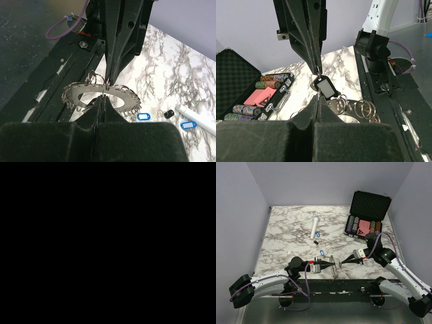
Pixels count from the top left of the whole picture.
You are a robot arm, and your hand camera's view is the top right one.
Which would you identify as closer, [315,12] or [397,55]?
[315,12]

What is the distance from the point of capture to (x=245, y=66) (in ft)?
2.228

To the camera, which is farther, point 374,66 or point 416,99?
point 374,66

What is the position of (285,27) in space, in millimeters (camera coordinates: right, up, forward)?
(-62, 86, 207)

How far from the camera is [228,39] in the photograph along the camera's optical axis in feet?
2.452

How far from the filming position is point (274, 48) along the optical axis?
767 millimetres

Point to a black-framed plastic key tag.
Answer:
(324, 88)

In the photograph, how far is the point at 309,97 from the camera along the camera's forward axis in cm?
49.8

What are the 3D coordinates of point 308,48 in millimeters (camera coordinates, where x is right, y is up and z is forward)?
(-20, 41, 159)

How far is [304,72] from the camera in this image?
25.51 inches

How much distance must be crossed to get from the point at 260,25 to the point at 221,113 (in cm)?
45.7

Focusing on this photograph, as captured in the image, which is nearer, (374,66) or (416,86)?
(416,86)

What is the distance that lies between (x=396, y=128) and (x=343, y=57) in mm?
392

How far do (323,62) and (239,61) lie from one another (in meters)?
0.425

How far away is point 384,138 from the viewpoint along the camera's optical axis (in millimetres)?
31

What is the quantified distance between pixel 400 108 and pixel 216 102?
69.4 cm

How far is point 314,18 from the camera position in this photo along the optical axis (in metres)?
0.157

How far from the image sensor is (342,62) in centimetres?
59.0
